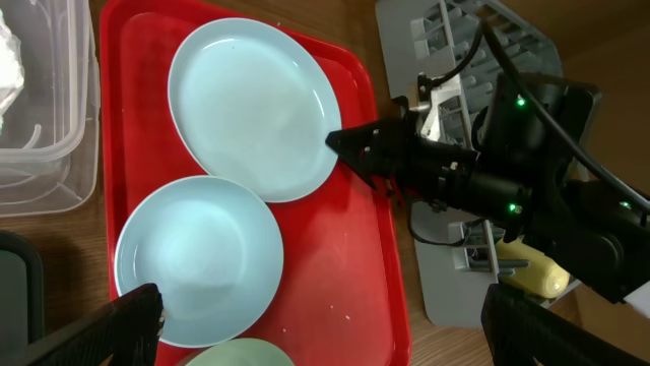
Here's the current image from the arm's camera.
I want to know how far the spot at pixel (461,253) is from the camera. Answer in meters. Answer in JSON.
=> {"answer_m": 0.405}
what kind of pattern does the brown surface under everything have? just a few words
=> wood grain
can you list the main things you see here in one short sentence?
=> there are some pale dishes on a red tray, a clear plastic container, a grey rack with something yellow in it, and a black robot arm.
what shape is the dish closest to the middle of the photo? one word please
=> round
